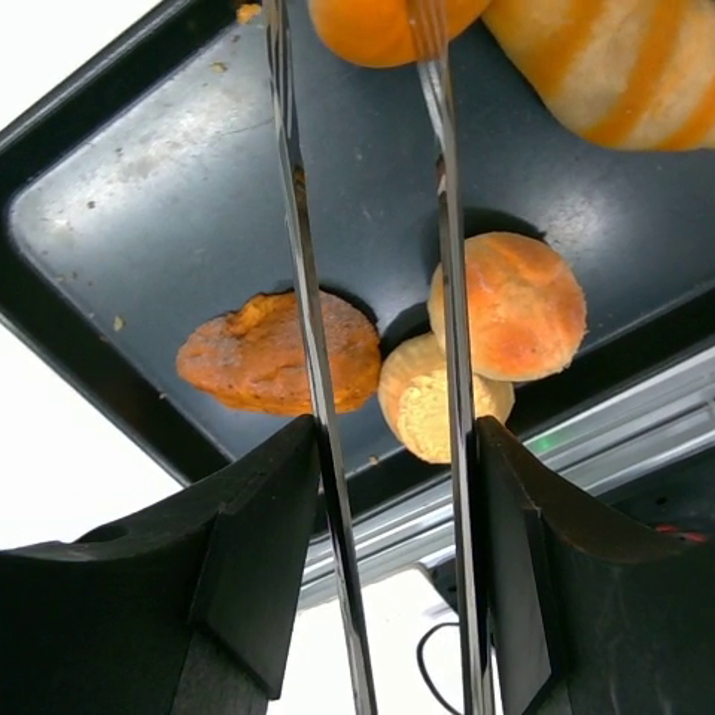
If the image were mistakenly rotated a full 360 degrees, which side of centre would the bread at [665, 75] land on, left or right?
Right

Turning the photo upside down by spinning it 180 degrees, on which side would the bread at [665, 75] appear, left or right?
Left

